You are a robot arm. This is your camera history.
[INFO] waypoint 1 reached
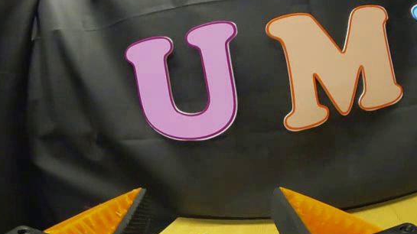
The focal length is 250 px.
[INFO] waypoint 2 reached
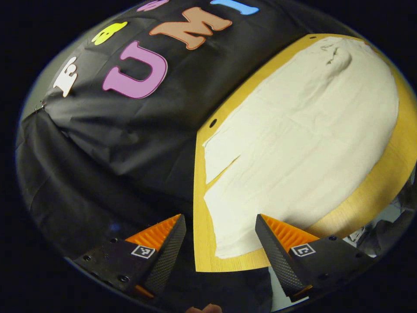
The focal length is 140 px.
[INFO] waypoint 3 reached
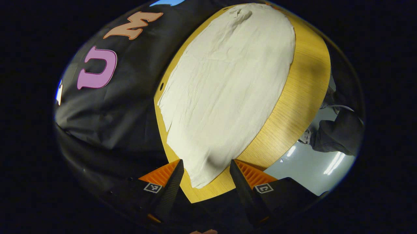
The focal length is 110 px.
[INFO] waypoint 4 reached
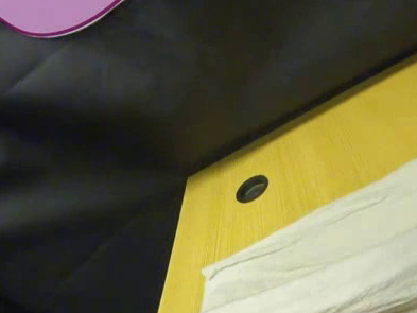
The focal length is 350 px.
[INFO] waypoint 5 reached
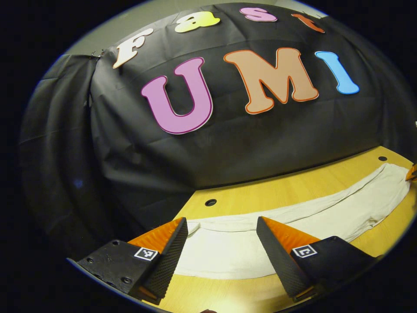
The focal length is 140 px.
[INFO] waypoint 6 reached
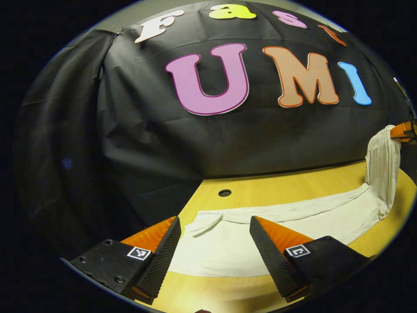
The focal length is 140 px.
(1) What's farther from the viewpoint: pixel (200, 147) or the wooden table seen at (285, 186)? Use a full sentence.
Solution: Between pixel (200, 147) and the wooden table seen at (285, 186), the more distant from the lens is pixel (200, 147).
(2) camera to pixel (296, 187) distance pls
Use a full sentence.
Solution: The z-distance from the camera to pixel (296, 187) is 17.1 in.
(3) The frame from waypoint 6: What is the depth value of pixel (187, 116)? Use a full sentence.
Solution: Pixel (187, 116) lies at roughly 20.1 in from the camera.
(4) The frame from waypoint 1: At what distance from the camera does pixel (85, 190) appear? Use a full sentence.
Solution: Judging by eye, pixel (85, 190) is 27.1 in from the camera.
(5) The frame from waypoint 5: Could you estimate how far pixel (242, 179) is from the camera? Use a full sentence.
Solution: Looking through the camera, pixel (242, 179) is about 23.3 in away.
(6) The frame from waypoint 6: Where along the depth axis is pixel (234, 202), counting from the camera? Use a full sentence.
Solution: The depth at pixel (234, 202) is 18.0 in.
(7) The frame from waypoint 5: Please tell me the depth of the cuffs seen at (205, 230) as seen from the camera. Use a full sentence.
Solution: The cuffs seen at (205, 230) are at a depth of 15.3 in.
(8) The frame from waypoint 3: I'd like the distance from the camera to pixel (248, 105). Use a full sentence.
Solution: Seen from the camera, pixel (248, 105) lies at a depth of 5.6 in.
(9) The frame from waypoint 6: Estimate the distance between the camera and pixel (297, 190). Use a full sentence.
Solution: The depth at pixel (297, 190) is 16.4 in.
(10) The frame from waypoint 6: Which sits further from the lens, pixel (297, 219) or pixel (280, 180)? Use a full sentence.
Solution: Comparing pixel (297, 219) and pixel (280, 180), the more distant object is pixel (280, 180).
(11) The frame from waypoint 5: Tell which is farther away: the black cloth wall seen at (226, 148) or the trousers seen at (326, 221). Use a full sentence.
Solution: Of the black cloth wall seen at (226, 148) and the trousers seen at (326, 221), the one farther from the camera is the black cloth wall.
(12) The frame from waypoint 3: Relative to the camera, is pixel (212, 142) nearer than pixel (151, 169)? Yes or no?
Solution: Yes
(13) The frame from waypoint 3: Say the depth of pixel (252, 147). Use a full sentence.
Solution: Measured from the camera, pixel (252, 147) is 5.1 in away.
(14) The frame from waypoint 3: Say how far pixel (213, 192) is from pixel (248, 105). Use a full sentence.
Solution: From pixel (213, 192) to pixel (248, 105) it is 7.6 in.
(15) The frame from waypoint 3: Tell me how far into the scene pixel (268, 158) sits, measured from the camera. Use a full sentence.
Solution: Pixel (268, 158) lies at roughly 4.3 in from the camera.
